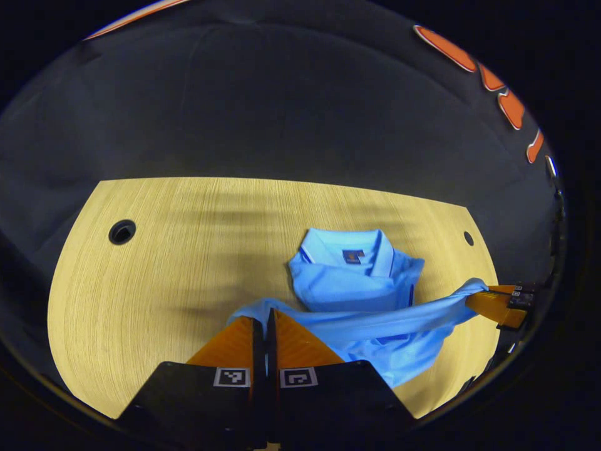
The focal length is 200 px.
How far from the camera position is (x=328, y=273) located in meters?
0.296

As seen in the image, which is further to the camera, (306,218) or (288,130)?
(306,218)

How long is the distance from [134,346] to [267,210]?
0.344 metres

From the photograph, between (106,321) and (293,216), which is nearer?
(106,321)

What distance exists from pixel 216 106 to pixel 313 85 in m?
0.157

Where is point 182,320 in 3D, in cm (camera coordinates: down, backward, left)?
(14.4, -20.8, 15.1)

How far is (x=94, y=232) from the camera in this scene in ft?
0.779

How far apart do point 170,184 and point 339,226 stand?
369mm

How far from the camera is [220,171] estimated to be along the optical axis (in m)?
0.381

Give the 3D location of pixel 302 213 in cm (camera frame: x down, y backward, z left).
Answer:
(-2.6, -38.9, -0.5)

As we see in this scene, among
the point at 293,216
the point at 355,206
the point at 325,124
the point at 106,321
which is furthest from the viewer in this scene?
the point at 355,206

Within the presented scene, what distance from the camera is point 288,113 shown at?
290 mm

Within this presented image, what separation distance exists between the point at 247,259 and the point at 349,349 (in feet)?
0.685

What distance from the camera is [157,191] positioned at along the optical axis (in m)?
0.343

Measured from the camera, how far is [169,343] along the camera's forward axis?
178 millimetres

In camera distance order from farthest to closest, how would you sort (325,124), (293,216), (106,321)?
(293,216) → (325,124) → (106,321)

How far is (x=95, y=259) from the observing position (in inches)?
8.19

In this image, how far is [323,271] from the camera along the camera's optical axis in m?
0.295

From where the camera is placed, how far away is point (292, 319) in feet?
0.389

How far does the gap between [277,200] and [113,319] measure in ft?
1.257

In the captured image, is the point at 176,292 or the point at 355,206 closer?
the point at 176,292

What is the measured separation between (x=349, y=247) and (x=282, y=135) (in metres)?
0.250

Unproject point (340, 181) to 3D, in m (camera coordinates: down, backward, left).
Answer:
(-0.112, -0.448, -0.094)
